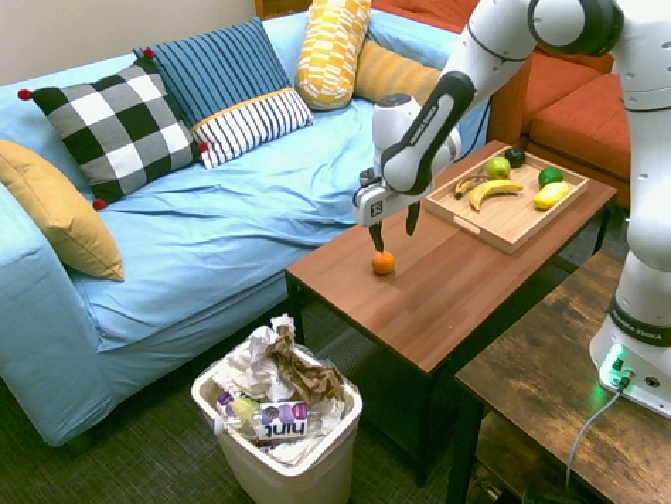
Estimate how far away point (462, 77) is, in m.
0.866
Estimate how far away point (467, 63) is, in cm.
86.7
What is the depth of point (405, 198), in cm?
118.8
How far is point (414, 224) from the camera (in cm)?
126.0
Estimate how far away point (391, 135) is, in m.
1.059
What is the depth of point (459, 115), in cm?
88.9
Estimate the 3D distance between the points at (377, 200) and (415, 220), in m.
0.153
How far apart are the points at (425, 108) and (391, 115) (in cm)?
14.2
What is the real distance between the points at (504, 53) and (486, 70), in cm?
3.7
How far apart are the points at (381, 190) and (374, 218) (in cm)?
6.3
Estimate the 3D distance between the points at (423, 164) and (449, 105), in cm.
11.7
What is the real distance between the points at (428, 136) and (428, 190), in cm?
31.4
